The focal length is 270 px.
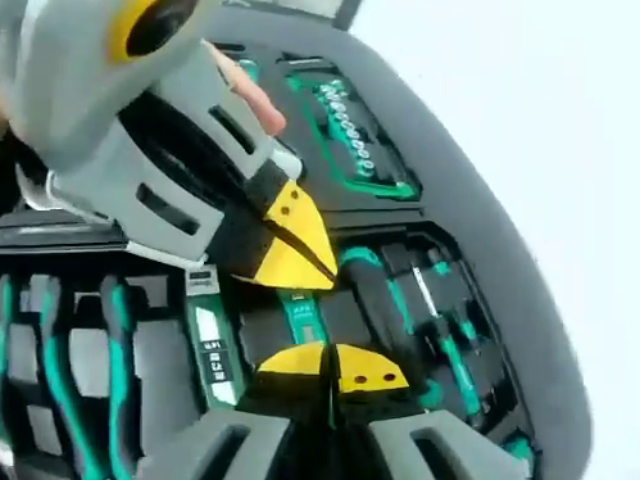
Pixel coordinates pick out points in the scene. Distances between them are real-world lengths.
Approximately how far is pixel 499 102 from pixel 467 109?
0.06 m

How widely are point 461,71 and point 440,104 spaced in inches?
2.99

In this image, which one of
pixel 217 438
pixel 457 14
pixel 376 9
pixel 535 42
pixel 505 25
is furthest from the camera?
pixel 376 9

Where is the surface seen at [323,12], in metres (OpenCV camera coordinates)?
(0.001, -0.733, 0.650)

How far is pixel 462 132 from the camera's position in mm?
371

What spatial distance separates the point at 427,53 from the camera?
41.3 centimetres

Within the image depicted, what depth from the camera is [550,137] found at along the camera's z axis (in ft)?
0.79

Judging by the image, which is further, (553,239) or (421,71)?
(421,71)

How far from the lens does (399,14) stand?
0.46 m

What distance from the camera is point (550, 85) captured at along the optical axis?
0.22m

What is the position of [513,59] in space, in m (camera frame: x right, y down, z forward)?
(0.294, -0.270, 0.264)

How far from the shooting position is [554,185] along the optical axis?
9.62 inches

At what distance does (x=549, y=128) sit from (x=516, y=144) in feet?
0.19

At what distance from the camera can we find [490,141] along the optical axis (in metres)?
0.33

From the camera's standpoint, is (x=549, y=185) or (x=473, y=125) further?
(x=473, y=125)

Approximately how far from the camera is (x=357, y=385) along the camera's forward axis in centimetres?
7.6

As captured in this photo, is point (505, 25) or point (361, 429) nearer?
point (361, 429)

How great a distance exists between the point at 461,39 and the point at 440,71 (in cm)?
8.0

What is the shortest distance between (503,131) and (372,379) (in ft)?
1.28

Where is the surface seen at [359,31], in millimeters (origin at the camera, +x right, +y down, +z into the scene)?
(107, -598, 606)

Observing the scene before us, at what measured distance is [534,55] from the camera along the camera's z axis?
231 mm

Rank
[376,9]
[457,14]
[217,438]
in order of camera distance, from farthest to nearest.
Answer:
[376,9]
[457,14]
[217,438]

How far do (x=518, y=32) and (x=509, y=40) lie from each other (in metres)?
0.02
